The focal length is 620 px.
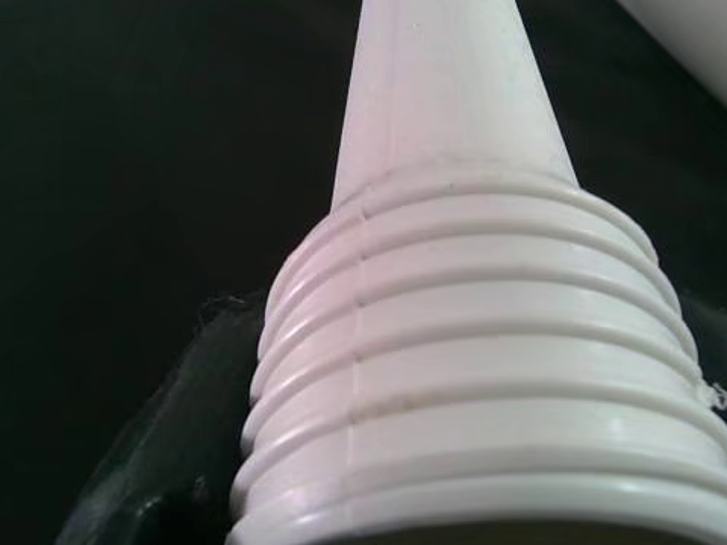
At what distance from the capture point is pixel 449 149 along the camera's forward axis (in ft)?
0.231

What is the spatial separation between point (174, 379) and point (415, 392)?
31 mm

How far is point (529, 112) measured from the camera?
8.0 cm

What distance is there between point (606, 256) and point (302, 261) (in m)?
0.032

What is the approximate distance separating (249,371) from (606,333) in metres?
0.038

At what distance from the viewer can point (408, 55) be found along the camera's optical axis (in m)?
0.090

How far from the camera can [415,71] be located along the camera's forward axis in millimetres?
86

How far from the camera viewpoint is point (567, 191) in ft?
0.203

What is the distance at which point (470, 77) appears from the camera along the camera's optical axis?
0.271 feet

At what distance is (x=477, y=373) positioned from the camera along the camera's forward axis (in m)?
0.051

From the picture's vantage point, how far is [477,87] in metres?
0.081

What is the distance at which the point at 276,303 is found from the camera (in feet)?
0.231

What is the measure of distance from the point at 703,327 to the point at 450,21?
0.060 metres

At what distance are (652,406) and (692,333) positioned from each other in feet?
0.069

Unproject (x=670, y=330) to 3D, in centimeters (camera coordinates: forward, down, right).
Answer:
(6.1, 0.6, 3.1)

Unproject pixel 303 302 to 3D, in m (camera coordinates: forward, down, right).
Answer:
(0.065, 0.003, -0.006)

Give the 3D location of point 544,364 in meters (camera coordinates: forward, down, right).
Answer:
(0.052, 0.008, 0.015)
